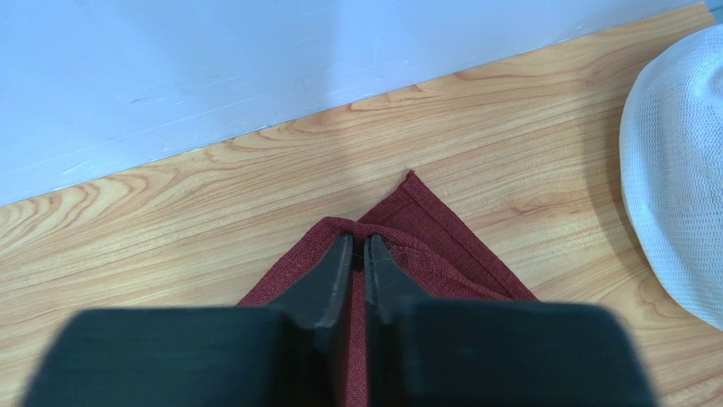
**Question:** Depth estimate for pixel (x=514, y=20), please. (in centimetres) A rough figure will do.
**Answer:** 19 cm

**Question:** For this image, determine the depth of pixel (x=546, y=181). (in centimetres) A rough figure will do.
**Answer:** 21 cm

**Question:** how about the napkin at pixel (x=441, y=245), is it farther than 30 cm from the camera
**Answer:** No

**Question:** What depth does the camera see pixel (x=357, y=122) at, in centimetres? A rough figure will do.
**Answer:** 22 cm

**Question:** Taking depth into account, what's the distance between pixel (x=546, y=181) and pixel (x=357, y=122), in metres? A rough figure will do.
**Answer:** 0.11 m

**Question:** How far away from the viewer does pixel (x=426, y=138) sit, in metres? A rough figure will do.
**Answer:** 0.21 m

